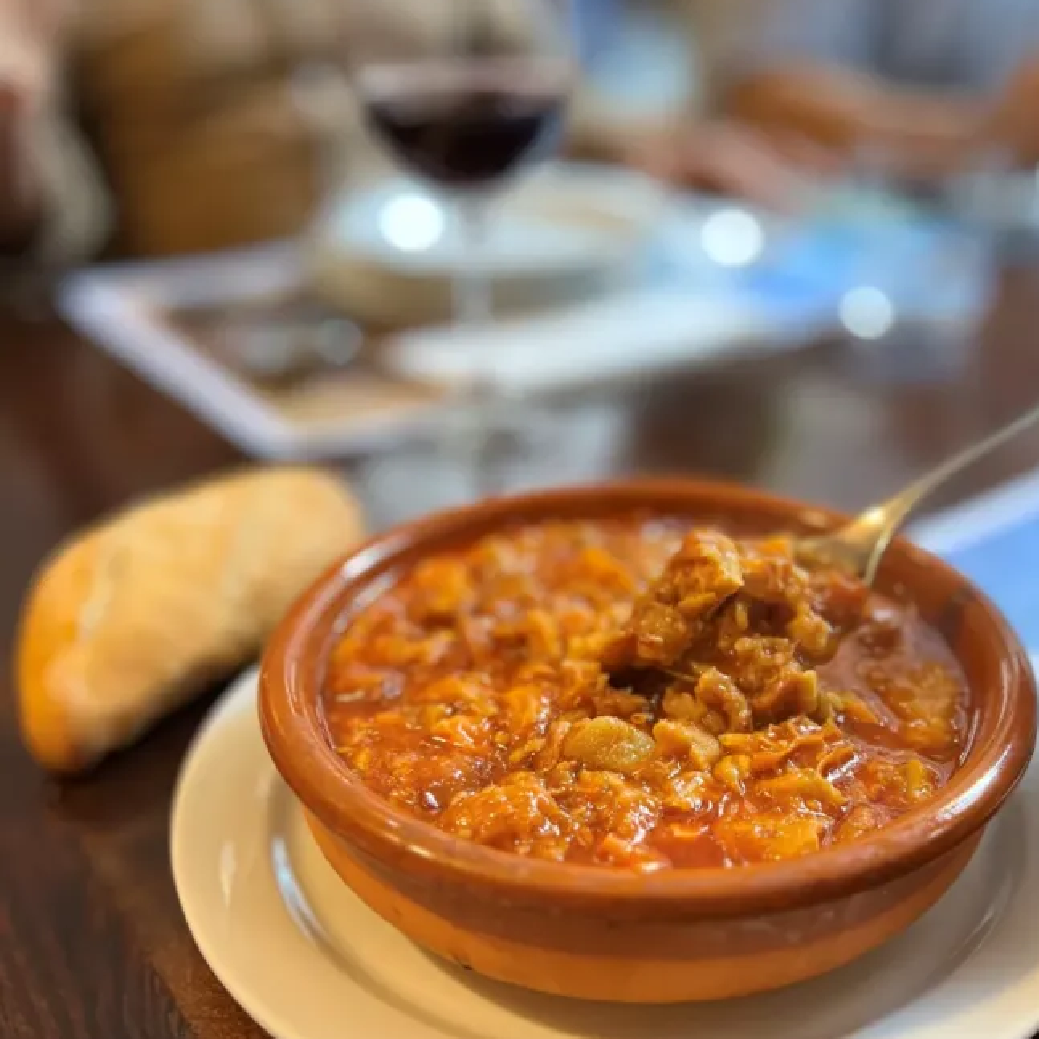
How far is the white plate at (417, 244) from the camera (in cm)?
65.4
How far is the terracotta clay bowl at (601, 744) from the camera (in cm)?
23.1
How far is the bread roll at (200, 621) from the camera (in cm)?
36.1
